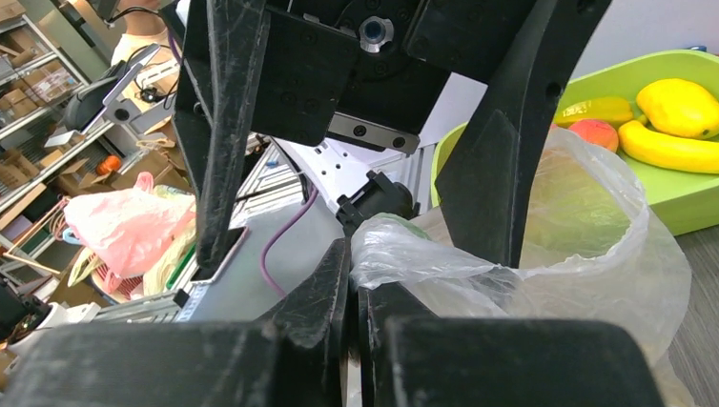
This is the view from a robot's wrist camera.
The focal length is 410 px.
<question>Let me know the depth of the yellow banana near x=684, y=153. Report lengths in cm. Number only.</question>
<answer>45.4</answer>
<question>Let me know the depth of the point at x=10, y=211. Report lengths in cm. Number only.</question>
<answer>309.4</answer>
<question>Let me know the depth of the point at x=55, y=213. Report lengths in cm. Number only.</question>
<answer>324.2</answer>
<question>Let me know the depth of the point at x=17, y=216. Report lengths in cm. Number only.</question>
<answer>315.2</answer>
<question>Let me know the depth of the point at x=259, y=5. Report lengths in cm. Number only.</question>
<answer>11.3</answer>
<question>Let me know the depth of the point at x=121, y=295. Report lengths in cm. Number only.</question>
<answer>125.3</answer>
